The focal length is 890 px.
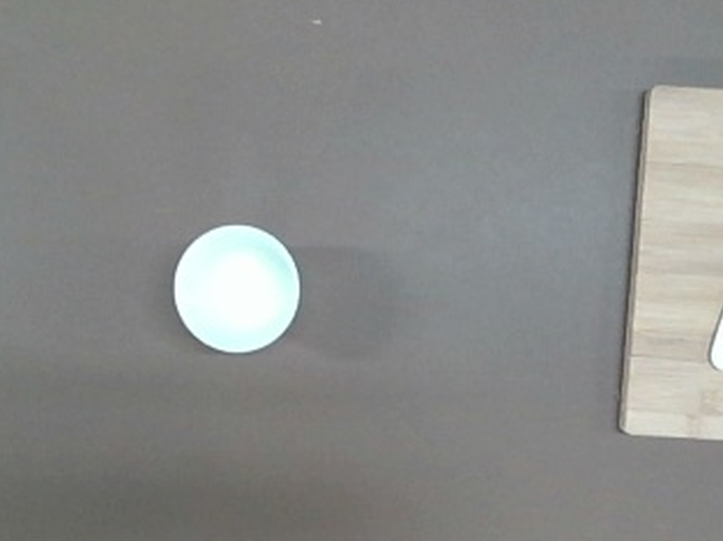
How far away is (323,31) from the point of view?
2.056 feet

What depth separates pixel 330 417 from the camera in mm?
624

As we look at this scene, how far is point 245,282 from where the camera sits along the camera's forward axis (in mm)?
569

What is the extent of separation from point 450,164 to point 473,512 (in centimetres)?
24.4

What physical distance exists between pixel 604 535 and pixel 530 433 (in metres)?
0.091

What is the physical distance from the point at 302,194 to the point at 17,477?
0.936 feet

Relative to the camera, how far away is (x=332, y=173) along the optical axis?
2.052 feet

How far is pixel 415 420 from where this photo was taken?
620mm

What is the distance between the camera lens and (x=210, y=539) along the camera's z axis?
2.058 feet

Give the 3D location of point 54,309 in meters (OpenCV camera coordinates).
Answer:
(-0.214, 0.029, 0.636)

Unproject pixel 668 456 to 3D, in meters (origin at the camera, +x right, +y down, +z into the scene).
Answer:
(0.217, 0.132, 0.608)

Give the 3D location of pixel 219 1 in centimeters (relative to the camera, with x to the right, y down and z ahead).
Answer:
(-9.5, -18.1, 63.1)

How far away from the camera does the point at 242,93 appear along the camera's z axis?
0.630 m

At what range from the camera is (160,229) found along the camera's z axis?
0.632 meters

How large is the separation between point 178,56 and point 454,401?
0.303 metres

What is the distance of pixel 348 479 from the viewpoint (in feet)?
2.041

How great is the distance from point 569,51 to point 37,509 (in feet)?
1.612

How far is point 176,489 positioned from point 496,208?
29.9 centimetres
